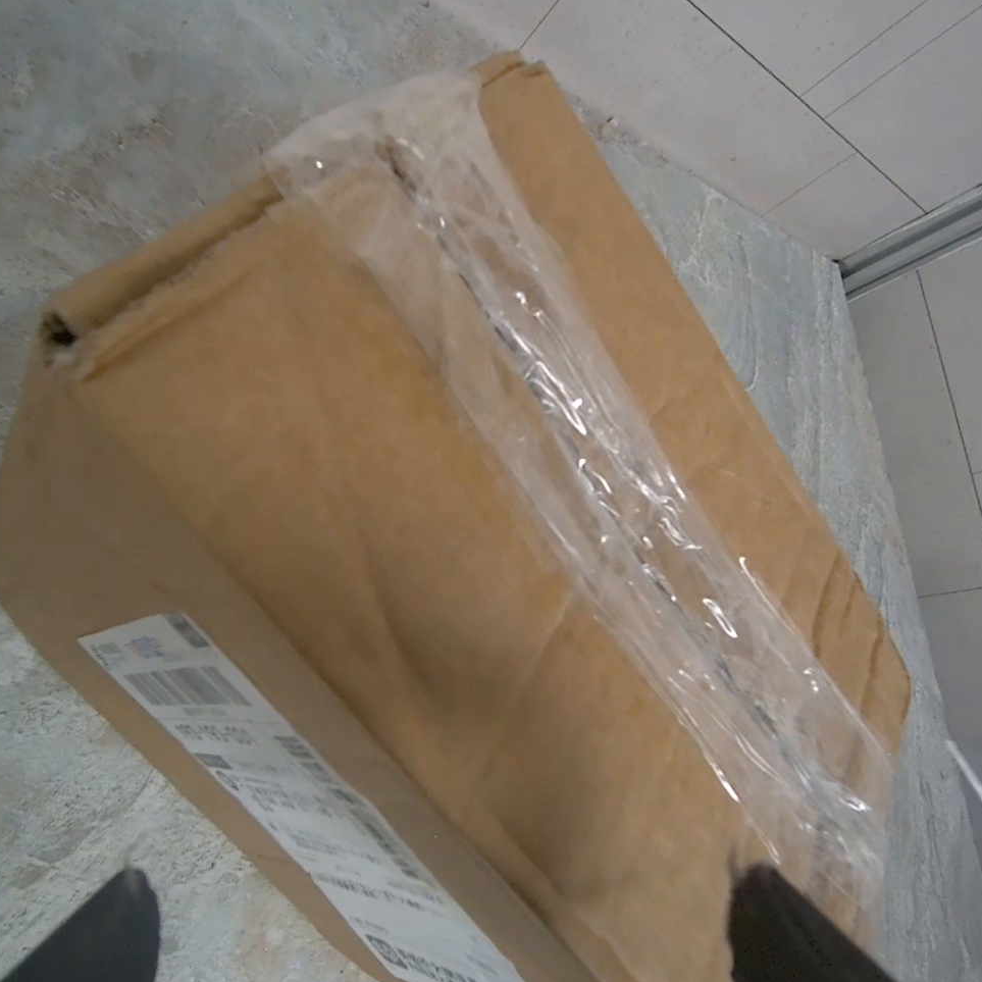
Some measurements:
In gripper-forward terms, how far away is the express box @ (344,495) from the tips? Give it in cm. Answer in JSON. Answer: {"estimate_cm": 2.5}
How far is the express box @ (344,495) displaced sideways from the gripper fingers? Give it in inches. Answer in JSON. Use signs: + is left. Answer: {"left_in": 0.5}
